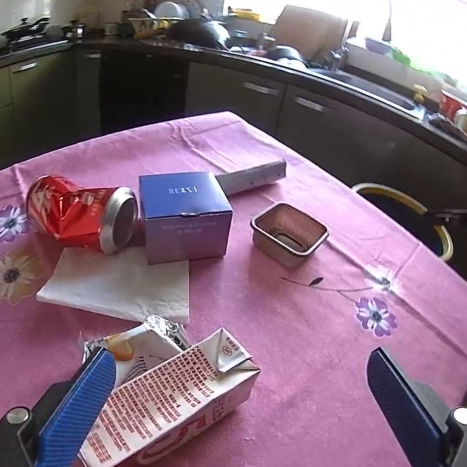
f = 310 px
Query: Compared with the spot now at the image centre, does the crumpled foil wrapper slip out of the picture earlier or later when the camera turns right?
Result: Earlier.
Query: Within the frame, could more equal-width items be lined up side by side to the right of the crumpled foil wrapper than to its left?
Result: Yes.
